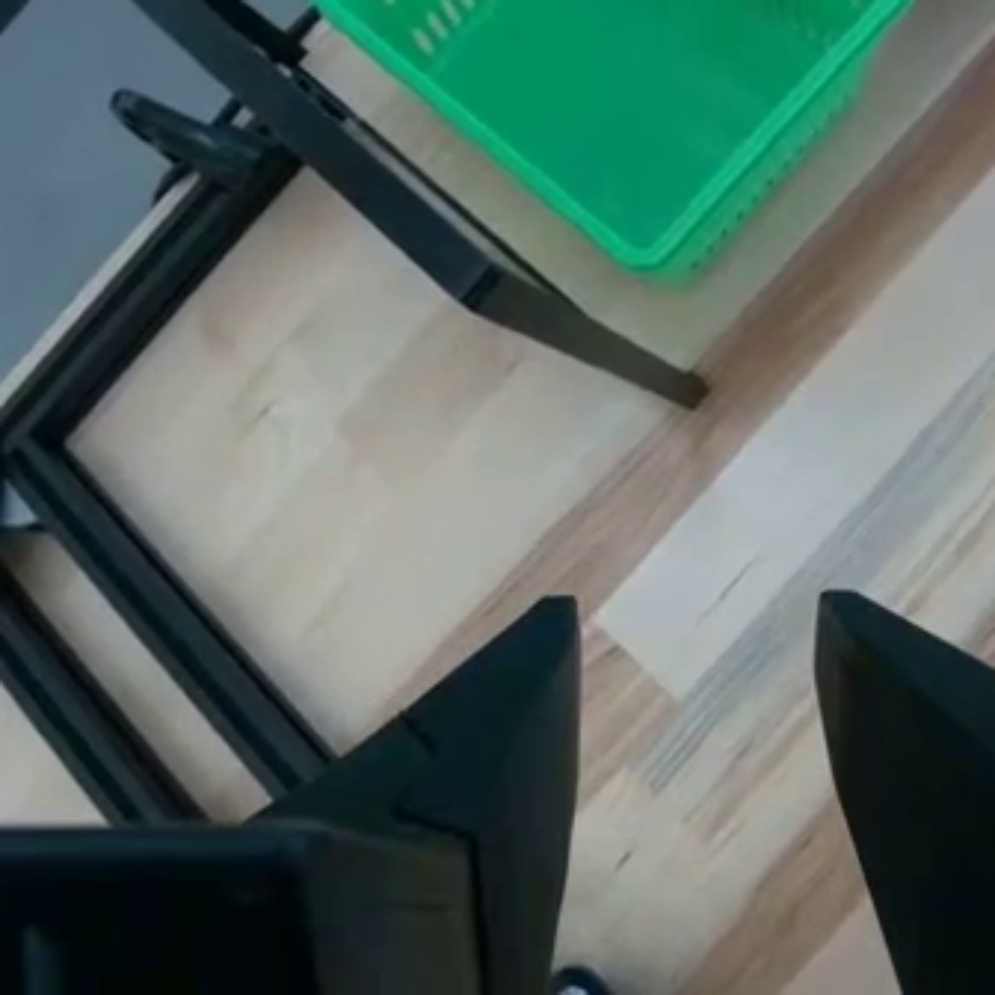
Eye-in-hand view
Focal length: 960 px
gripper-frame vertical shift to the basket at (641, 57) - up by 7.7 centimetres
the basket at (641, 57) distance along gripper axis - 25.8 centimetres
